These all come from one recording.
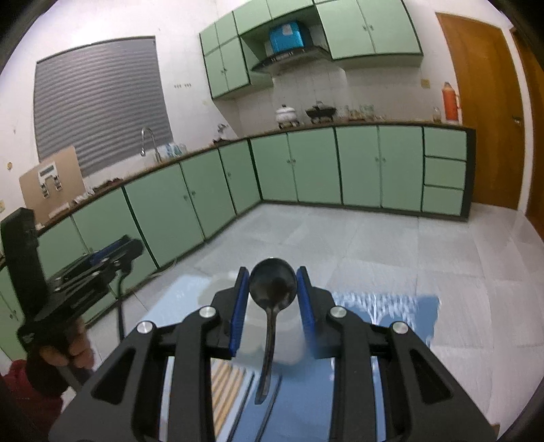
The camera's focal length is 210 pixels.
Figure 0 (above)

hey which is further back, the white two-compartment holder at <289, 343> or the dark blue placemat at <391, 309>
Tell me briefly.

My answer is the dark blue placemat.

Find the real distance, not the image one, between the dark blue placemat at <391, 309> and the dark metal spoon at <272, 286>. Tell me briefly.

I'd say 1.1 feet.

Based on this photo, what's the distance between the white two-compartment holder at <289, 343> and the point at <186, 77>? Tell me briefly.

My estimate is 8.7 feet.

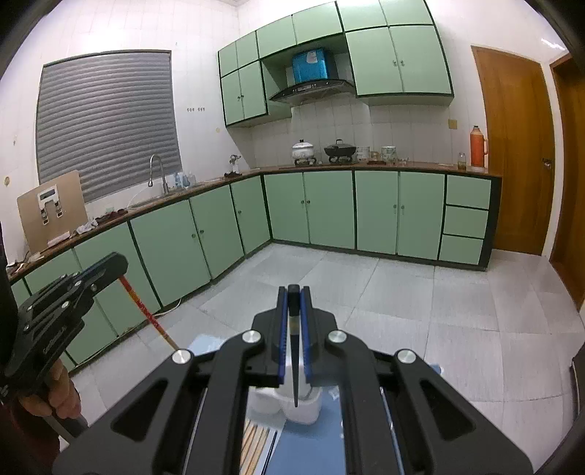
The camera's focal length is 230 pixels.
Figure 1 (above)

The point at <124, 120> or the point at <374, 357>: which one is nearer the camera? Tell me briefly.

The point at <374, 357> is the nearer one.

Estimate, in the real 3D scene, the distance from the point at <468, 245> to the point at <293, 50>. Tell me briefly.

Straight line: 7.6 feet.

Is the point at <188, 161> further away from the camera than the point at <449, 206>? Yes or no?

yes

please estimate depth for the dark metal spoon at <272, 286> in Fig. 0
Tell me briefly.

Roughly 0.4 feet.

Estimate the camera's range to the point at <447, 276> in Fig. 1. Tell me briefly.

Estimated at 4.7 feet.

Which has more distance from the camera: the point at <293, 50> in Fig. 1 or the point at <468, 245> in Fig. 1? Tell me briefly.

Looks like the point at <293, 50> in Fig. 1.

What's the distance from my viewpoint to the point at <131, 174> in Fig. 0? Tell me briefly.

Depth: 5.3 feet.

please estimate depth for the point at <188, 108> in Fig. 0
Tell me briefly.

Depth: 6.5 feet.

